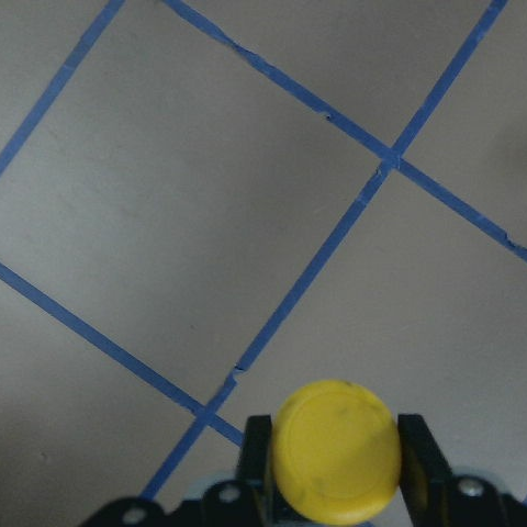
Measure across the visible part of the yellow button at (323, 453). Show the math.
True span ≈ 3.6 cm
Edges: (271, 453), (400, 453)
Span in the image = 400 - 271 = 129 px
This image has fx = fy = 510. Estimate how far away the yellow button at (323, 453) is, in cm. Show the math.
Depth = focal length × true span / span in the image = 510 × 3.6 / 129 = 14.2 cm
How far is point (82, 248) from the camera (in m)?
0.39
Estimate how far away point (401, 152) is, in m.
0.39
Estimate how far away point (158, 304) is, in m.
0.39
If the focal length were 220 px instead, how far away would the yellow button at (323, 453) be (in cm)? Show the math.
Depth = focal length × true span / span in the image = 220 × 3.6 / 129 = 6.1 cm
